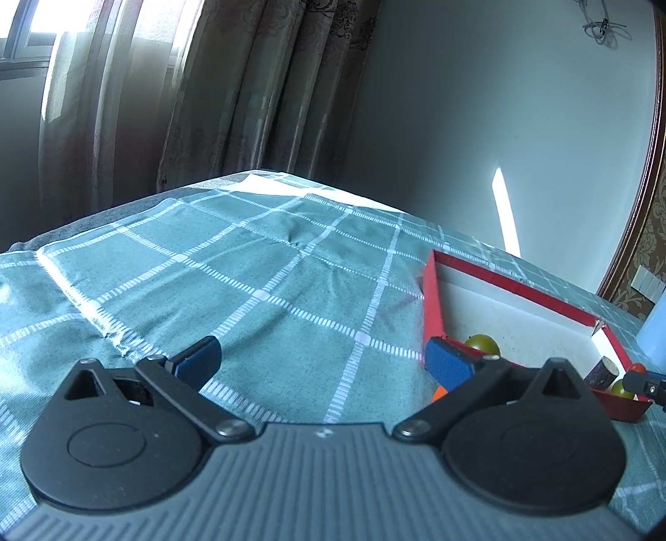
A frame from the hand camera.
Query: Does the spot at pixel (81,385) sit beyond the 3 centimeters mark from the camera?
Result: Yes
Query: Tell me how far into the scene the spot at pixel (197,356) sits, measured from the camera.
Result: Close to 11.1 centimeters.
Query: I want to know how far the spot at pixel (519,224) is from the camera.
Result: 102.5 centimeters from the camera.
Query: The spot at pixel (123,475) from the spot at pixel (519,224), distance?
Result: My estimate is 127.9 centimeters.
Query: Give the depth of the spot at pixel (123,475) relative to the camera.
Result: Roughly 3.8 centimeters.
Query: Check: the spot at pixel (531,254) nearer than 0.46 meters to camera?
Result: No
